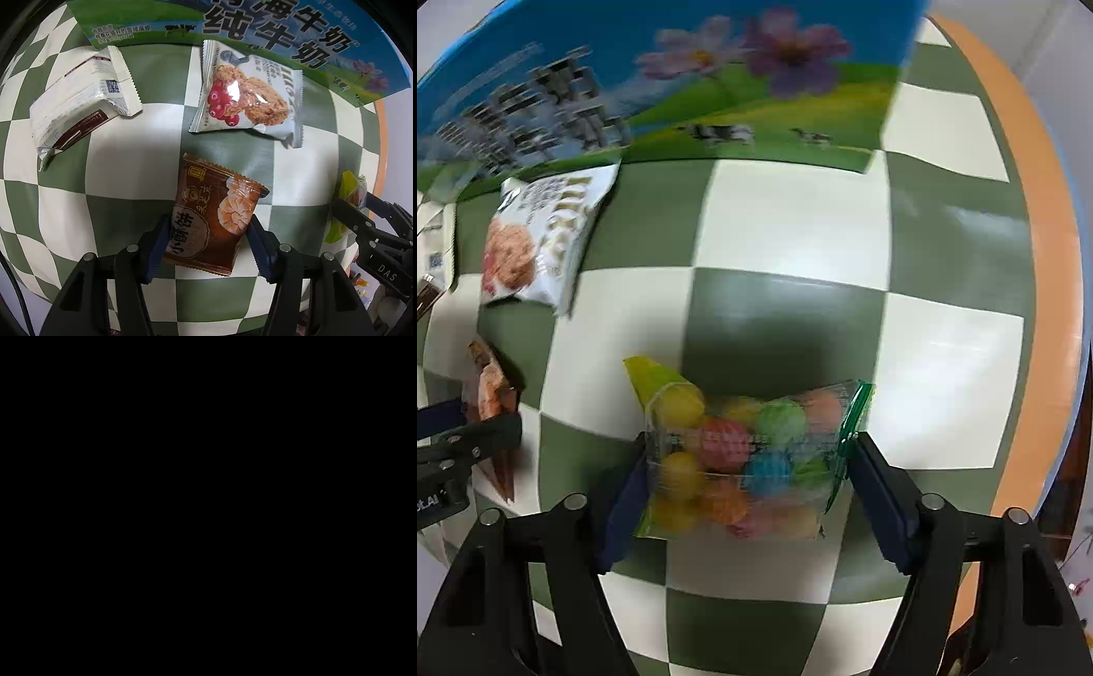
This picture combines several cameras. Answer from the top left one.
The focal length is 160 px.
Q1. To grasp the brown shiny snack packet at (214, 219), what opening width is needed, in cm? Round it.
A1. 5

